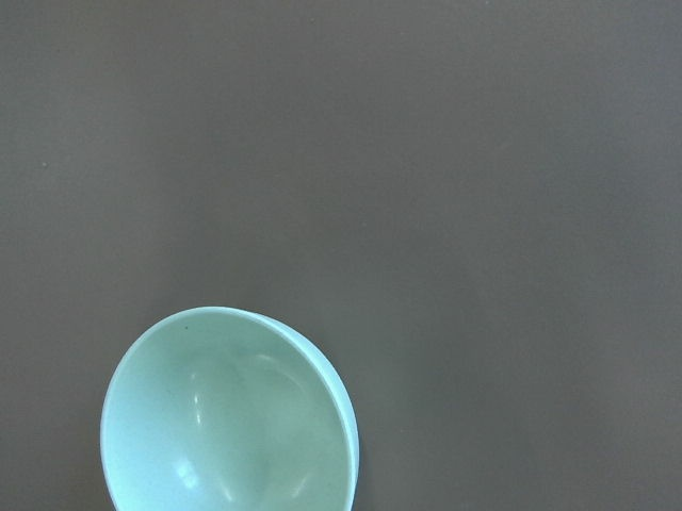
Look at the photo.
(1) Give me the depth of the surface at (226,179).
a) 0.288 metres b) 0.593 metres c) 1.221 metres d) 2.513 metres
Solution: a
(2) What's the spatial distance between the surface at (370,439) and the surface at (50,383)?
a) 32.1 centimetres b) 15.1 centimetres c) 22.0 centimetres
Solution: c
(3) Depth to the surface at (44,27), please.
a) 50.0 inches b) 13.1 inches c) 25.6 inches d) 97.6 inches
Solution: b
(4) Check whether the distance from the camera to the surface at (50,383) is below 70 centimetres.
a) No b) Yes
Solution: b
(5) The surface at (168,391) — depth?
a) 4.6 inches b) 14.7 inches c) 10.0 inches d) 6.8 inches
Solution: c
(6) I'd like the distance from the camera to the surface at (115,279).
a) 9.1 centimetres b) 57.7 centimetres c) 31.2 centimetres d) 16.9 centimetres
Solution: c
